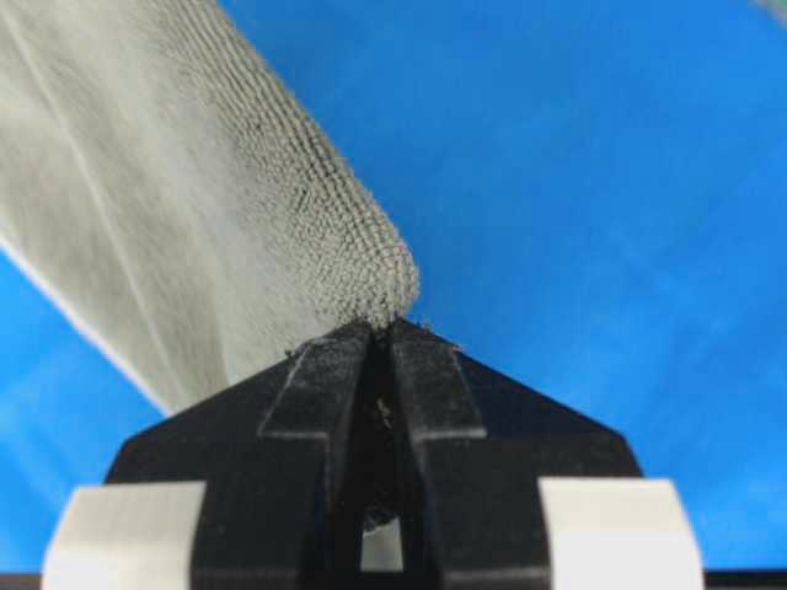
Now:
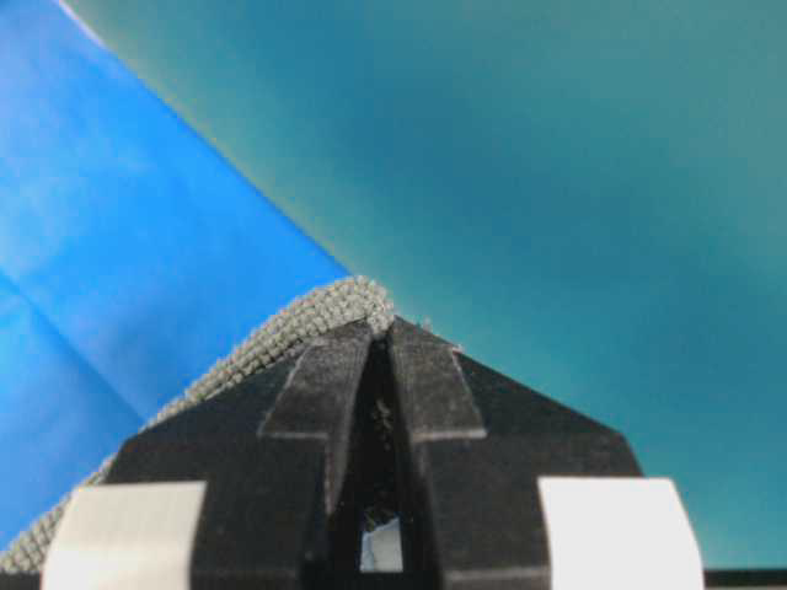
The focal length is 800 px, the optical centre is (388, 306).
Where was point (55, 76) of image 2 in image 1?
out of view
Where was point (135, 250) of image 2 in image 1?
out of view
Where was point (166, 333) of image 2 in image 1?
out of view
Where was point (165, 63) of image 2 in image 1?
out of view
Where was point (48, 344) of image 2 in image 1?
out of view
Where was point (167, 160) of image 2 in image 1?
out of view
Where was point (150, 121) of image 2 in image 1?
out of view
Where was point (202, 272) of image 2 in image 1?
out of view
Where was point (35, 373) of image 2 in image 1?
out of view
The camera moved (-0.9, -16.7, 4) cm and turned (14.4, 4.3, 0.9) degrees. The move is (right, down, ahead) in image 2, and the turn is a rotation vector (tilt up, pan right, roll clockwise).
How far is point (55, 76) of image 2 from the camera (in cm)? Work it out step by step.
In image 1: out of view, so can't triangulate
Estimated depth: about 54.1 cm
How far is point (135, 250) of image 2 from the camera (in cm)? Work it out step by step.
In image 1: out of view, so can't triangulate
Estimated depth: about 48.0 cm
